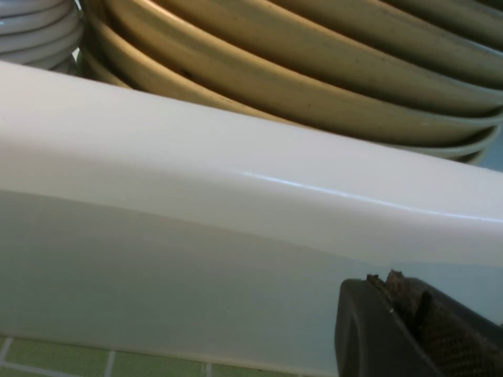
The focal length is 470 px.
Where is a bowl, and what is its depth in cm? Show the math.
Position in the image: (354, 67)
Edges: (328, 82), (343, 35)
Span in the image = √((343 − 328)² + (82 − 35)²) = 49 px
Actual span ≈ 1.7 cm
Distance = focal length × actual span ÷ span in the image = 470 × 1.7 ÷ 49 = 16.3 cm
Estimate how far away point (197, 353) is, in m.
0.188
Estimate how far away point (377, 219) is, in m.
0.128
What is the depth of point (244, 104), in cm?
17.9
